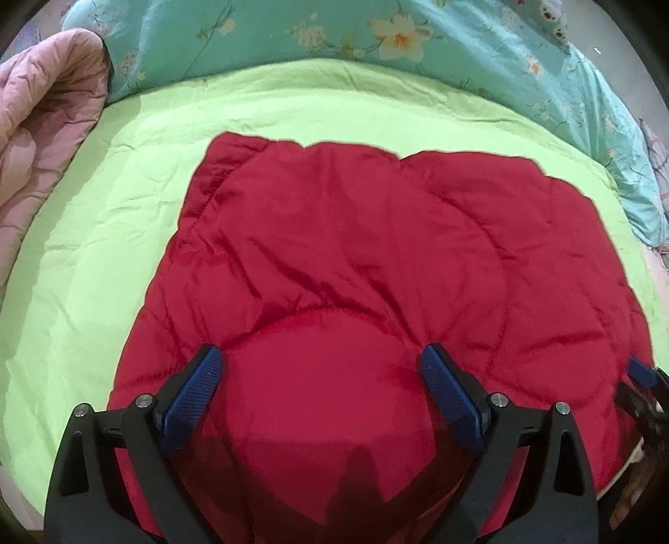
Camera-to-pixel (523,146) range? A rough figure will do. Tell me briefly. -> Roughly 332 mm from the viewpoint.
From where this photo was taken, how far away is pixel (321,255)? A rough figure will do. Tell me briefly. -> Its depth is about 126 mm.
Tell me the distance from the camera to pixel (467,264). A rough figure will do. Tell me briefly. -> It's 124 mm away.
what depth is pixel (292,221) at
A rough figure will do. Tell me briefly. -> Somewhere near 131 mm.
